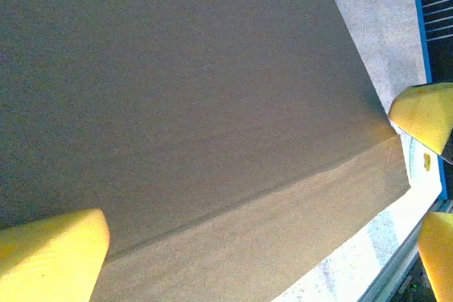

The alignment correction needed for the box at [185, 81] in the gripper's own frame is 3.6 cm left and 2.0 cm up.
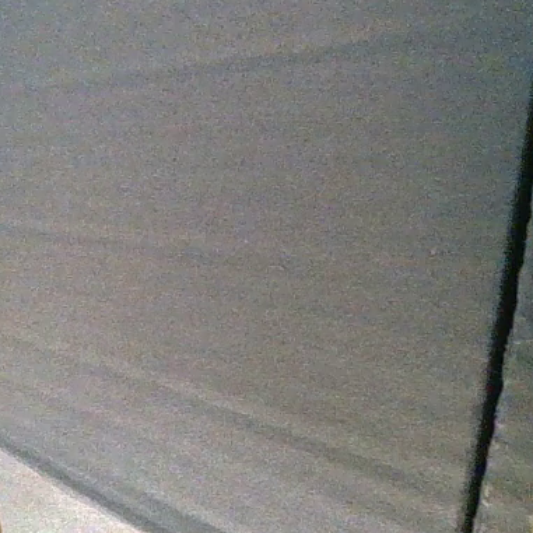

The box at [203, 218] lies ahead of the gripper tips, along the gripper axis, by 6.8 cm.
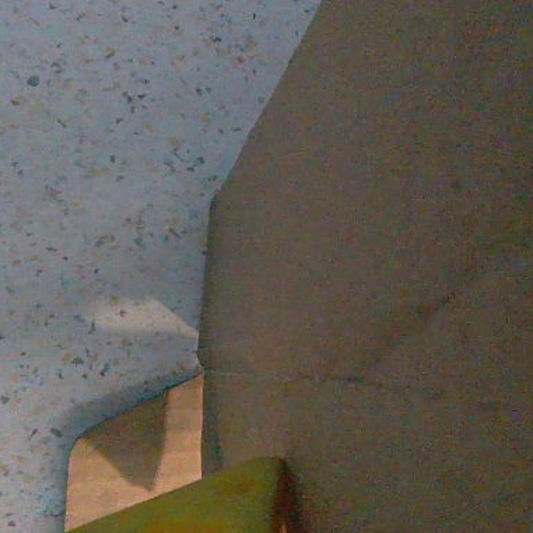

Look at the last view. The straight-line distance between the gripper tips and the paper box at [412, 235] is 5.1 cm.
